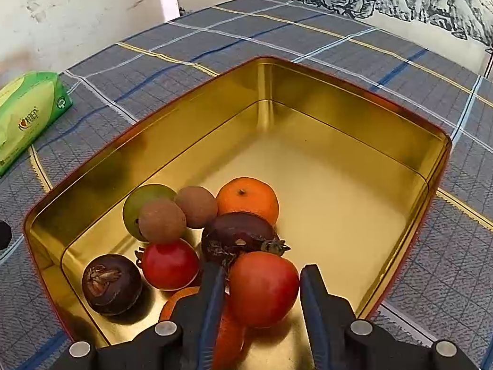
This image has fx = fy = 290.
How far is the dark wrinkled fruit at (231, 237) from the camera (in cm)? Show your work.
Physical size: about 3.8 cm
Edge pixels: (201, 243), (274, 230)
Size in pixels = sqrt((274 - 201)^2 + (243 - 230)^2) = 74 px
Depth = focal length * physical size / size in pixels = 290 * 3.8 / 74 = 14.9 cm
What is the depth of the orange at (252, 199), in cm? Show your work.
Physical size: about 3.5 cm
Edge pixels: (218, 192), (278, 205)
Size in pixels = sqrt((278 - 218)^2 + (205 - 192)^2) = 61 px
Depth = focal length * physical size / size in pixels = 290 * 3.5 / 61 = 16.6 cm
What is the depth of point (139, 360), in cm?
6.3
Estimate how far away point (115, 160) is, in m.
0.18
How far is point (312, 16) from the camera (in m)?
0.46
